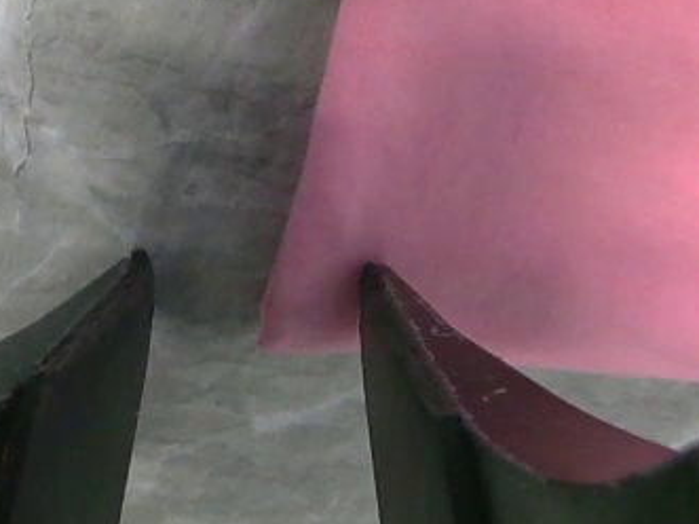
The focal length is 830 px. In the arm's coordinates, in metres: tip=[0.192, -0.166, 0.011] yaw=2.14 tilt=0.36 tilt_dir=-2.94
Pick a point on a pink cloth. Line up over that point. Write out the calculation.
Pink cloth: at (643, 91)
Going straight down, the gripper lands at: (251, 265)
Offset right in the image ~ 0.061 m
Offset up in the image ~ 0.038 m
Image right, in the arm's axes = (cos(yaw), sin(yaw)) = (cos(2.14), sin(2.14)) = (-0.539, 0.842)
Image up, in the arm's axes = (-sin(yaw), cos(yaw)) = (-0.842, -0.539)
Move = offset right * image right + offset up * image up = 0.061 * (-0.539, 0.842) + 0.038 * (-0.842, -0.539) = (-0.065, 0.031) m
New position = tip + move = (0.192, -0.166) + (-0.065, 0.031) = (0.127, -0.135) m
Length of the move = sqrt((-0.065)**2 + 0.031**2) = 0.072 m
Already lined up (within 0.02 m)? 0.072 >= 0.02, so no
